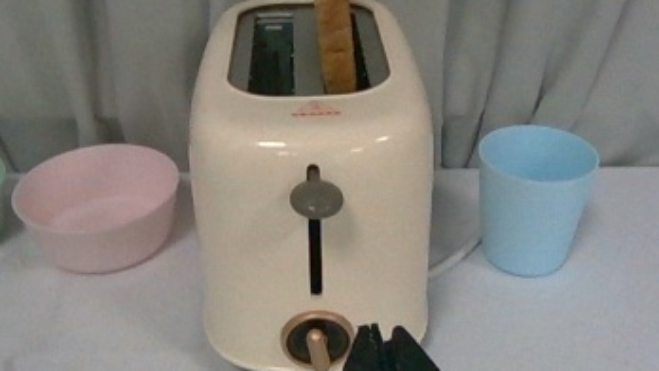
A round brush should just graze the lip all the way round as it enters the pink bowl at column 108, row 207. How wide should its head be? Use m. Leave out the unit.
0.113
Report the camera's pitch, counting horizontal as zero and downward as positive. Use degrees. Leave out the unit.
32
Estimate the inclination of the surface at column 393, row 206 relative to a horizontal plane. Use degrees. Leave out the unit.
85
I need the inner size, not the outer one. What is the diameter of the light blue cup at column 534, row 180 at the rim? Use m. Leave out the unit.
0.069
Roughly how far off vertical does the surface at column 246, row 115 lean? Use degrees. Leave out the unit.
85
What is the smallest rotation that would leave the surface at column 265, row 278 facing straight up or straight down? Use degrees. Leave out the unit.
86
